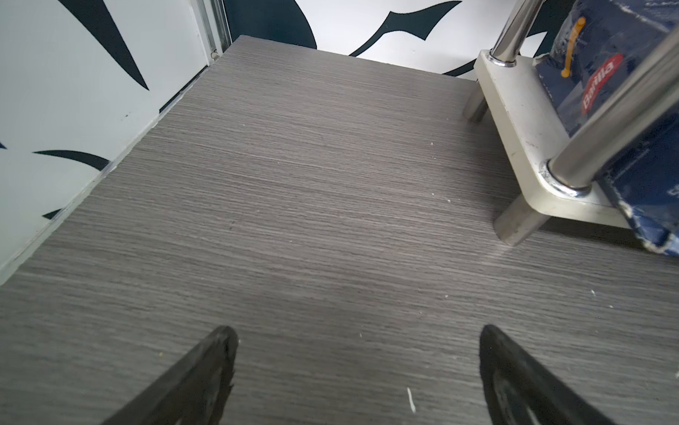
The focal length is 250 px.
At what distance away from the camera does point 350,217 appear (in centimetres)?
20.7

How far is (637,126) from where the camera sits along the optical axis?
0.379 feet

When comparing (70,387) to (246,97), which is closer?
(70,387)

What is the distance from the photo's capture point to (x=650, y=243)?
0.127 meters

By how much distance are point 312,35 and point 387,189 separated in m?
0.300

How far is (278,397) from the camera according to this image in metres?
0.138

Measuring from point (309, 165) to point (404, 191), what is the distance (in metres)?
0.092

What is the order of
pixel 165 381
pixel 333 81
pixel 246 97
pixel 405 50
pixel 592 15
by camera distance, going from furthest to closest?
1. pixel 405 50
2. pixel 333 81
3. pixel 246 97
4. pixel 592 15
5. pixel 165 381

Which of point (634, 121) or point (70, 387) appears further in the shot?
point (70, 387)

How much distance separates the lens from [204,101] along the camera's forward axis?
10.89 inches

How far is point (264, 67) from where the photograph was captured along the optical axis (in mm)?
330

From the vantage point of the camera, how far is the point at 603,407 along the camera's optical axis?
14.6 cm

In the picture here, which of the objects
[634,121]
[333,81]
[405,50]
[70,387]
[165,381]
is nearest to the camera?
[165,381]

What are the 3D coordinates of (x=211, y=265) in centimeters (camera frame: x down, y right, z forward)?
(3.3, -8.5, 17.6)

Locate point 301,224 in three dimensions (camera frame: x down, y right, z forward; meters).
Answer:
(0.008, -0.029, 0.199)

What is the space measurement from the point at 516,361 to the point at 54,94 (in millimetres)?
362

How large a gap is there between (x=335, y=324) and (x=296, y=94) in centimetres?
24.9

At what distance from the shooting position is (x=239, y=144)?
0.245 m

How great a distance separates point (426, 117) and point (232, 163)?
0.737ft

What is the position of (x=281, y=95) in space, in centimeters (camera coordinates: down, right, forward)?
(-13.1, -6.8, 29.8)

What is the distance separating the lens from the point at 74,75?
238 millimetres

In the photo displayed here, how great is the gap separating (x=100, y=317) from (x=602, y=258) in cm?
36.4

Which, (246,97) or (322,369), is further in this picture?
(246,97)
